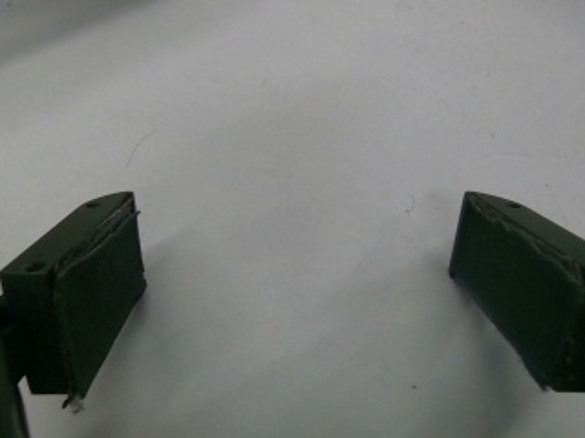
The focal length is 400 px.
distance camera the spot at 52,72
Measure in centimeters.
13.4 centimeters

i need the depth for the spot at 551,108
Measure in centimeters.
13.3 centimeters

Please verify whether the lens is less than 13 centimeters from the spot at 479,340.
yes

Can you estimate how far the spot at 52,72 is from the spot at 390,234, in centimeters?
12.7 centimeters

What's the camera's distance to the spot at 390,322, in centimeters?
10.0 centimeters

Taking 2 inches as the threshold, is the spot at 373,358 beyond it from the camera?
yes

